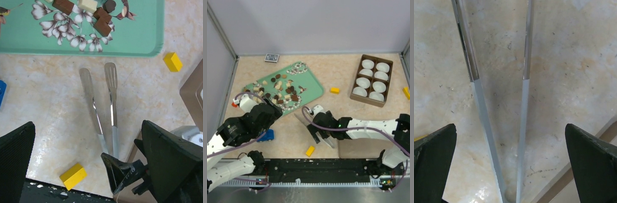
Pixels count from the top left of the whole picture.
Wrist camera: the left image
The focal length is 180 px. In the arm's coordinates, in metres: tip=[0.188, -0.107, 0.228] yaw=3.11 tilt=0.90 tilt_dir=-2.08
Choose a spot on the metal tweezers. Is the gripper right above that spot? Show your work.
Metal tweezers: at (112, 105)
Going straight down, the gripper lands at: (29, 101)
Gap right in the image ≈ 0.190 m
Gap up in the image ≈ -0.020 m
Image right, in the arm's axes = (cos(yaw), sin(yaw)) = (cos(3.11), sin(3.11)) = (-1.000, 0.032)
Image up, in the arm's axes = (-sin(yaw), cos(yaw)) = (-0.032, -1.000)
Move = gap right × image right + gap up × image up = 0.190 × (-1.000, 0.032) + (-0.020) × (-0.032, -1.000) = (-0.189, 0.026) m
New position = tip + move = (0.188, -0.107) + (-0.189, 0.026) = (-0.001, -0.081) m
Length of the move = √((-0.189)² + 0.026²) = 0.191 m
Lined up (within 0.02 m)? 0.191 ≥ 0.02, so no
